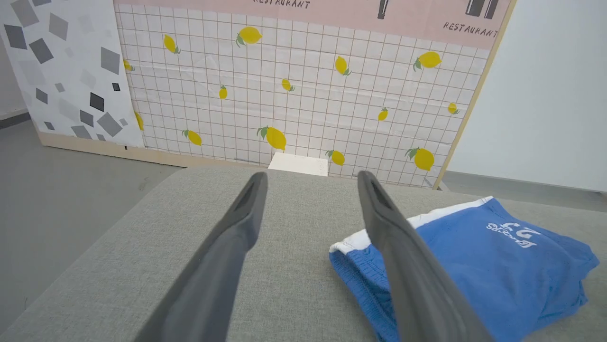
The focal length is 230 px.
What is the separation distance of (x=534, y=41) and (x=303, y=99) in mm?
909

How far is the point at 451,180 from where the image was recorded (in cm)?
112.8

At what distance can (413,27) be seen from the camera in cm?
70.0

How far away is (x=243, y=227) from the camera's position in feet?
0.262

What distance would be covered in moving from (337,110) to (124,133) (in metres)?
0.908

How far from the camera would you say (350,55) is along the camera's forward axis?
0.751 metres

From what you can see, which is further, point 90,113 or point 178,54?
point 90,113

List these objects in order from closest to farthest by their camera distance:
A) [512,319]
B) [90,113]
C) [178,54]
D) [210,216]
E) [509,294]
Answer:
[512,319] → [509,294] → [210,216] → [178,54] → [90,113]

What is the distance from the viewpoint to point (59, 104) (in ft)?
3.060

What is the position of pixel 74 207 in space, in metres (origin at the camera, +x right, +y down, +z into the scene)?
(-0.803, 0.164, 0.778)

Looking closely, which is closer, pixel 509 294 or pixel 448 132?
pixel 509 294

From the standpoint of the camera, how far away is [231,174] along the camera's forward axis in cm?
41.2

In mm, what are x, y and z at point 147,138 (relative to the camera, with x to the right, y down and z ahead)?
(-662, -98, 975)

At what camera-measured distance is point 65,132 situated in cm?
100.8

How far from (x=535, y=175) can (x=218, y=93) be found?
150.2 cm

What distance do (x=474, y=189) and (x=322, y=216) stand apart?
1117 millimetres

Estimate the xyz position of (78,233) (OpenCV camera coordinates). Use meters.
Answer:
(-0.704, 0.227, 0.692)

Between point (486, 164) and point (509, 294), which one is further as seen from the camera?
point (486, 164)

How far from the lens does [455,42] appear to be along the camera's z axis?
2.325 ft

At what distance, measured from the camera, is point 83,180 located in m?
0.902

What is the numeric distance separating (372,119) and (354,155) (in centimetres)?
15.9

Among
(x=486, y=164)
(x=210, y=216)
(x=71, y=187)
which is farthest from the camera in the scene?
(x=486, y=164)

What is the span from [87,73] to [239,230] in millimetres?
1171
